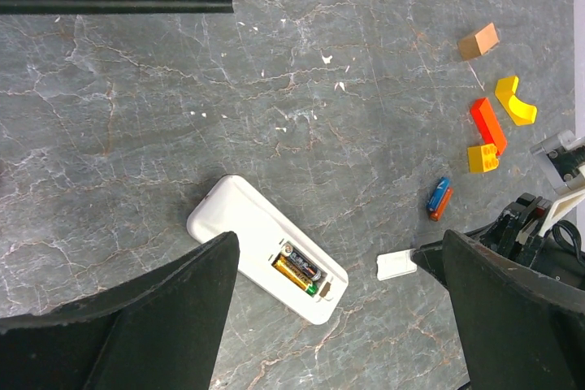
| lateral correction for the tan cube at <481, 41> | Right 0.163 m. |
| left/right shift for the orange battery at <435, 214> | Right 0.101 m. |
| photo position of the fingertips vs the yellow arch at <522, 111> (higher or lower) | Lower. |
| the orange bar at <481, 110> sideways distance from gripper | Right 0.171 m. |
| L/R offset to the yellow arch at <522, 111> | Right 0.255 m. |
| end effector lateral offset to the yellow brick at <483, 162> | Right 0.170 m. |
